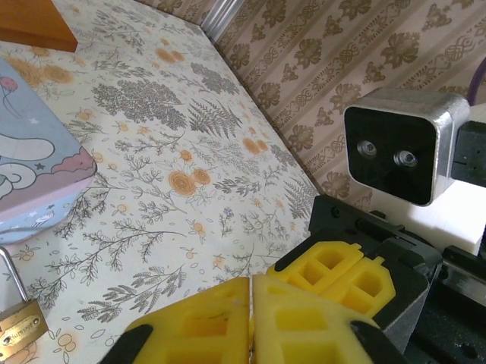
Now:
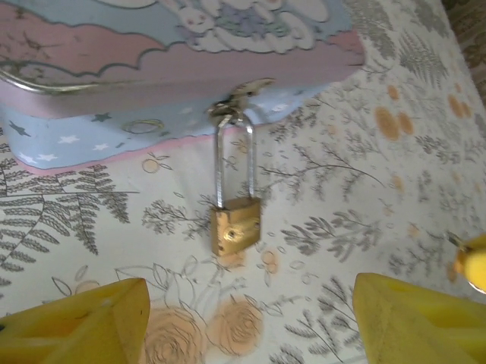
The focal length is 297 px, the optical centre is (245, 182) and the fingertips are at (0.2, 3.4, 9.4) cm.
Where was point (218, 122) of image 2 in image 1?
out of view
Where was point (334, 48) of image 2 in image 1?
[60, 173]
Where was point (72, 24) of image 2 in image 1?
out of view
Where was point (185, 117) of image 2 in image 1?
out of view
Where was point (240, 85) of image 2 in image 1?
out of view
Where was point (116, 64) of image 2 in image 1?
out of view
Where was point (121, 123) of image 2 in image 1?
out of view
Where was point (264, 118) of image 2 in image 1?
[37, 228]
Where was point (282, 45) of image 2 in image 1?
out of view
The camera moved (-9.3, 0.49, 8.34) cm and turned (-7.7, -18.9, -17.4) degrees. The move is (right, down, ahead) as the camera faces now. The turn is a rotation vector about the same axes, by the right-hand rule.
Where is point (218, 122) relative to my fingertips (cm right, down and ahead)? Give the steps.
Same point in image 1: out of view, so can't triangulate
Estimated depth: about 14.0 cm
Right of the camera = (x - centre x) * depth / focal length = (218 - 245) * 14.0 / 297 = -1.3 cm
Down from the camera = (y - centre y) * depth / focal length = (122 - 182) * 14.0 / 297 = -2.8 cm
Offset = (right, down, depth) - fingertips = (-1.3, -2.8, 14.0) - (0.2, 3.4, 9.4) = (-1.5, -6.2, 4.6) cm
Would the fingertips close on that exact spot? no
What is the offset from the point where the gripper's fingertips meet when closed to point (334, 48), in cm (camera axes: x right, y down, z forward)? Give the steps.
Same point in image 1: (60, 173)
Lens distortion: small
Corrected for the turn = (60, 173) rotated by (7.7, 18.9, 17.4) degrees = (188, 101)
Disparity in x = 188 - 334 = -146 px
Pixels from centre = 188 - 245 = -57 px
Depth = (focal length * move right - pixels from centre * move ahead) / disparity = (297 * (-9.3) - (-57) * 8.34) / (-146) = (-2762.1 - (-475.38)) / (-146) = -2286.72 / (-146) = 15.7 cm
Right of the camera = (x - centre x) * depth / focal length = (334 - 245) * 15.7 / 297 = 4.7 cm
Down from the camera = (y - centre y) * depth / focal length = (48 - 182) * 15.7 / 297 = -7.1 cm
Offset = (right, down, depth) - fingertips = (4.7, -7.1, 15.7) - (0.2, 3.4, 9.4) = (4.5, -10.5, 6.3) cm
Would the fingertips close on that exact spot? no
